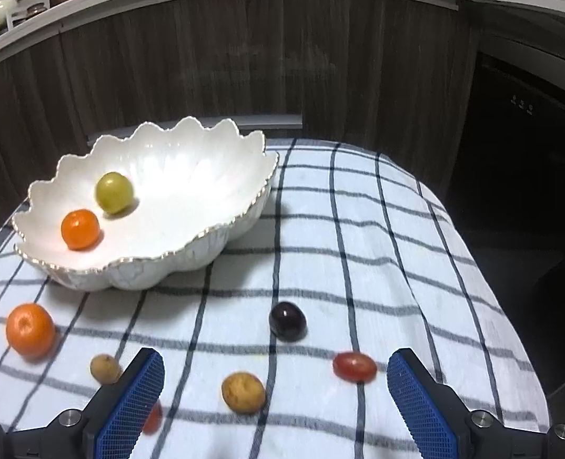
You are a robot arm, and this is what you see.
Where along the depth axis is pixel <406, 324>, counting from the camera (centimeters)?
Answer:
The depth is 22.0 cm.
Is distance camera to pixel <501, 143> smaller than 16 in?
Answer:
no
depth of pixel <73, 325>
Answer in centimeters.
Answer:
Roughly 23.2 cm from the viewpoint.
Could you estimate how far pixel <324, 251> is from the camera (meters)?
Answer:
About 0.295 m.
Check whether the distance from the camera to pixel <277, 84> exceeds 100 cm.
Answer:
no
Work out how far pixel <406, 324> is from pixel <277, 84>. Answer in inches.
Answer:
Roughly 24.7 in.
